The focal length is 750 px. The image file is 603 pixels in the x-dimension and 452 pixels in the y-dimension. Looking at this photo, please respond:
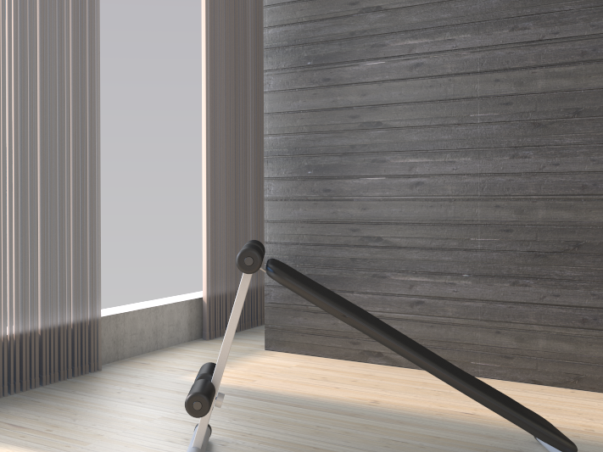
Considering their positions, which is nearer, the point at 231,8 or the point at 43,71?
the point at 43,71

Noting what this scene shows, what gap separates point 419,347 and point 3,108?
2.12 meters

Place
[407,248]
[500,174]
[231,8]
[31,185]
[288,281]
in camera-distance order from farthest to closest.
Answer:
[231,8]
[407,248]
[500,174]
[31,185]
[288,281]

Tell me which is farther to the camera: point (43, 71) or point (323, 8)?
point (323, 8)

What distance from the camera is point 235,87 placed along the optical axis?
494 cm

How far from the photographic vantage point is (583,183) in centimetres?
356

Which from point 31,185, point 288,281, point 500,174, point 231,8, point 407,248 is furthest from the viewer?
point 231,8

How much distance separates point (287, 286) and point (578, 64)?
200cm

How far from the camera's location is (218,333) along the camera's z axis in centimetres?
483

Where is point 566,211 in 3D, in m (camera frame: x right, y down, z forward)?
(1.24, -0.07, 3.61)

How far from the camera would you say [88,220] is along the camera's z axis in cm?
383

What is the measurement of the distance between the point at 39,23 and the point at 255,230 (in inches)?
85.3

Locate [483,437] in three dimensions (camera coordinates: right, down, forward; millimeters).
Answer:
(682, 791, 2906)

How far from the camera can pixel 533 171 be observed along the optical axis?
3670mm

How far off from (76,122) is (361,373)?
6.33 feet

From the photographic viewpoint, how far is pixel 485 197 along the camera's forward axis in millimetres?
3785

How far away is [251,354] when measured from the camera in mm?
4343

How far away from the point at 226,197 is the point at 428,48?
5.49 feet

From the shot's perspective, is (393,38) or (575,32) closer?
(575,32)

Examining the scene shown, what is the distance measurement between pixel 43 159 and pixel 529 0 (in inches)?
96.6

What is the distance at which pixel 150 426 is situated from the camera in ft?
9.74

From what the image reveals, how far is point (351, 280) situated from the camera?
4161mm

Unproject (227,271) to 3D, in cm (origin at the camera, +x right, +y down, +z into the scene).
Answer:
(-48, 30, 490)
